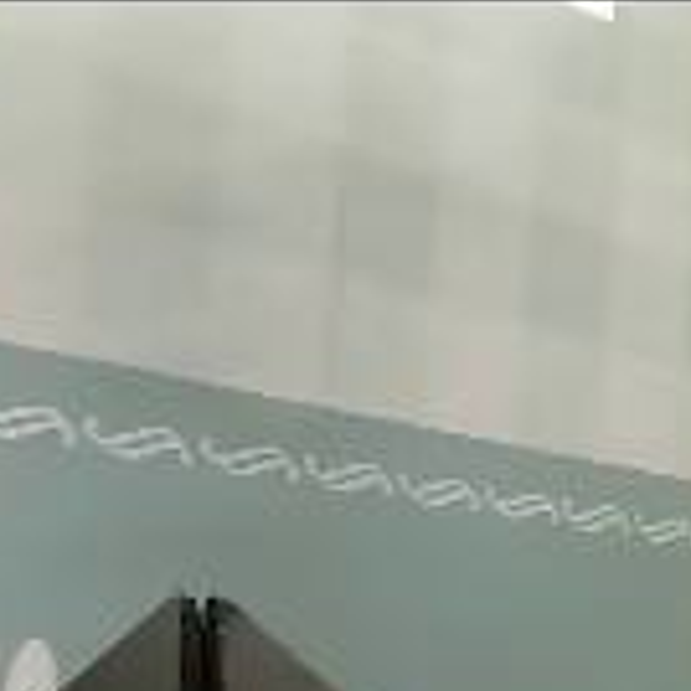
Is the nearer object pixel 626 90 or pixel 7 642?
pixel 7 642

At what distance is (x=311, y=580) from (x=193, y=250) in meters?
0.097

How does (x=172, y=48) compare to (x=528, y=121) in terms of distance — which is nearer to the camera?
(x=172, y=48)

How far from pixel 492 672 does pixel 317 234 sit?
14.5cm

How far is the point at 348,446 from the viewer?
0.359 metres

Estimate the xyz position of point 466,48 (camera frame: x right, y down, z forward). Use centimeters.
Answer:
(3.8, -9.3, 40.5)

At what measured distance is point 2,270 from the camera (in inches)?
11.85

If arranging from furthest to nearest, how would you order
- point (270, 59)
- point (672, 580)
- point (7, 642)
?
point (672, 580), point (270, 59), point (7, 642)

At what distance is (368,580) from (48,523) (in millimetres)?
101

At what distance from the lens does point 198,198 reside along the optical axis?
33.8 cm

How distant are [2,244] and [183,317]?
0.174 feet

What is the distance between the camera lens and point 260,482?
0.339m

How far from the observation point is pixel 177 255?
33.2cm

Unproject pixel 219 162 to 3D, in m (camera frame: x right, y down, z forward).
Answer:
(-0.035, -0.050, 0.344)

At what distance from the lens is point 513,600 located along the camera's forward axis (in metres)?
0.390

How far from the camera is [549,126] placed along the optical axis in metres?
0.424

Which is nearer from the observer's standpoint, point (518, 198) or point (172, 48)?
point (172, 48)

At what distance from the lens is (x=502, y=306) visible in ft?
1.319

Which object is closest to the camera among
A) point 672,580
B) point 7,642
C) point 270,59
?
point 7,642

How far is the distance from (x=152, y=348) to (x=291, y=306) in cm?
4.7

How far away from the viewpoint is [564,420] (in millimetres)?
413

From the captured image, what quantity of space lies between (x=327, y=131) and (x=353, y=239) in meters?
0.032

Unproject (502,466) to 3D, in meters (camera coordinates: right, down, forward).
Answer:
(0.049, 0.038, 0.394)
